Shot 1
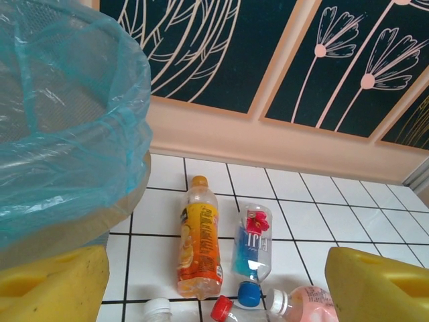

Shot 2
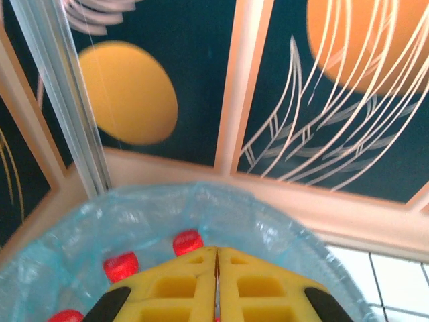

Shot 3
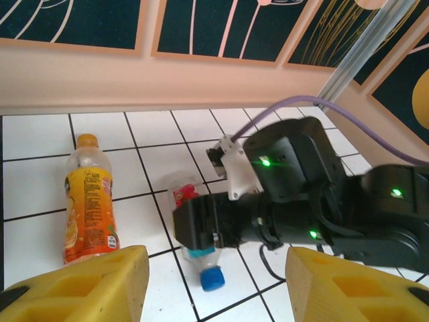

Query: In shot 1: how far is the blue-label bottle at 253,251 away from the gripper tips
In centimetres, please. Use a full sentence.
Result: Distance from the claw tips to the blue-label bottle at 253,251 is estimated at 32.1 cm.
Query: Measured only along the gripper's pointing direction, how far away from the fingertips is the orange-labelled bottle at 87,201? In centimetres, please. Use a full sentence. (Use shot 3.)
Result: The forward distance from the fingertips along the gripper's axis to the orange-labelled bottle at 87,201 is 20.2 cm.
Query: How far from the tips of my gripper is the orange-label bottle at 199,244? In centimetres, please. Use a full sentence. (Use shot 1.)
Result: The gap from the gripper tips to the orange-label bottle at 199,244 is around 28.4 cm.
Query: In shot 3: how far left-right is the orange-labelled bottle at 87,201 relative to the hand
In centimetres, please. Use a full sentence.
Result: Compared with the fingertips, the orange-labelled bottle at 87,201 sits off to the side by 15.8 cm to the left.
